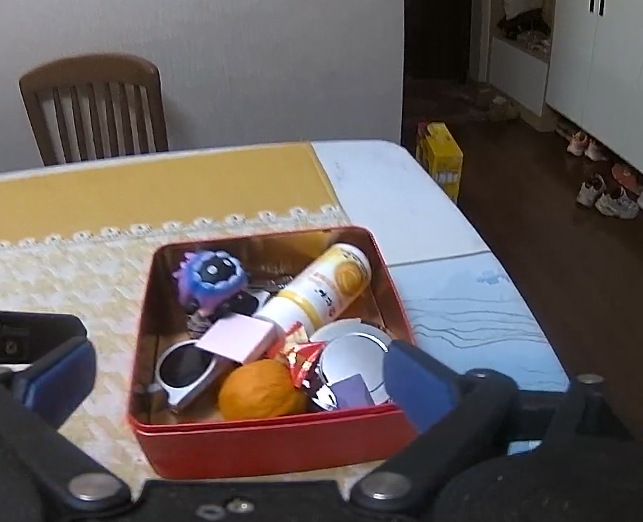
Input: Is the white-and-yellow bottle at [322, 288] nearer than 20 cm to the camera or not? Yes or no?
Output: no
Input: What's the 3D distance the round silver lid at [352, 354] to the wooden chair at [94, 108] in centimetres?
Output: 112.7 cm
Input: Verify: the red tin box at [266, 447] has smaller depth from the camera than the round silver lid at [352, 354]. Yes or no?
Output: yes
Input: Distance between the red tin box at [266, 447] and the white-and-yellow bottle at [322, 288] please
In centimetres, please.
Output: 13.1 cm
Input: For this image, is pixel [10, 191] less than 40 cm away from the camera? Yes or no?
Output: no
